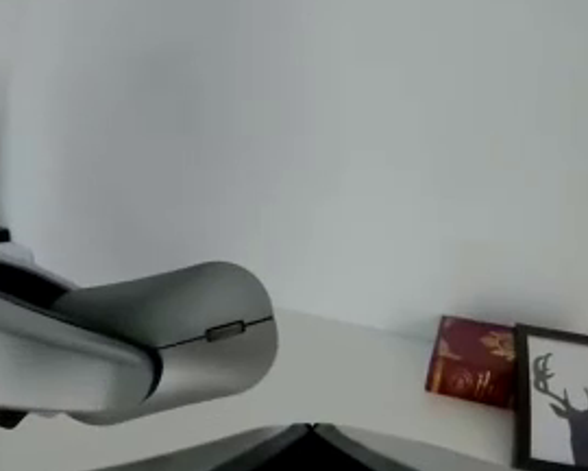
Of the spot at (401, 129) and the spot at (558, 443), the more distant from the viewpoint is the spot at (401, 129).
Looking at the spot at (515, 282) and the spot at (144, 339), the camera sits closer to the spot at (144, 339).
The distance from the camera to the spot at (271, 282) is 25.8 inches.
Taking depth into account, the spot at (401, 129) and the spot at (573, 11) are 13.6 inches apart.
The vector from the spot at (515, 282) to the spot at (558, 443) has a length of 10.7 inches.
